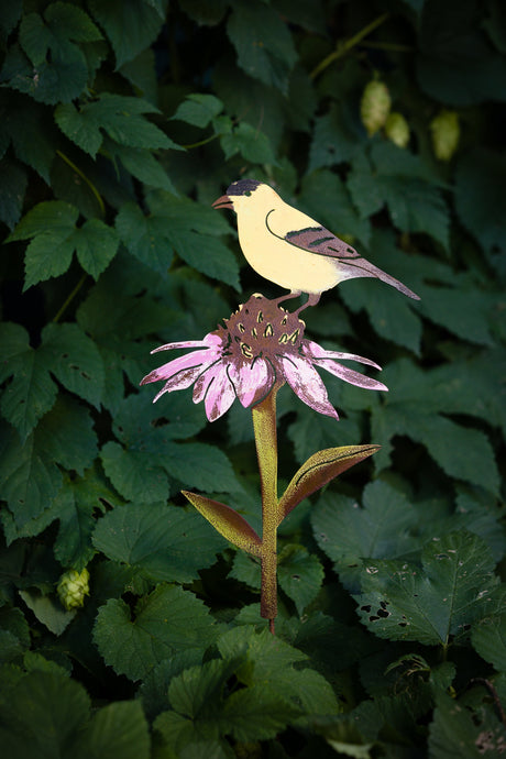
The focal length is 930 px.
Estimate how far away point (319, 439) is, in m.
0.79
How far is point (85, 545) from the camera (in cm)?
66.7
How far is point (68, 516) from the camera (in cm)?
68.8
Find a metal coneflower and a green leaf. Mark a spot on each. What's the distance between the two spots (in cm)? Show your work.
Metal coneflower: at (256, 387), depth ≈ 57.5 cm
Green leaf: at (429, 592), depth ≈ 62.0 cm
Difference across the image ≈ 17.9 cm
Depth difference = 62.0 - 57.5 = 4.5 cm
Total distance = √(difference across the image² + depth difference²) = √(17.9² + 4.5²) = 18.5 cm
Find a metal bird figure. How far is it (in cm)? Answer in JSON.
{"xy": [294, 245], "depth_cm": 58.6}
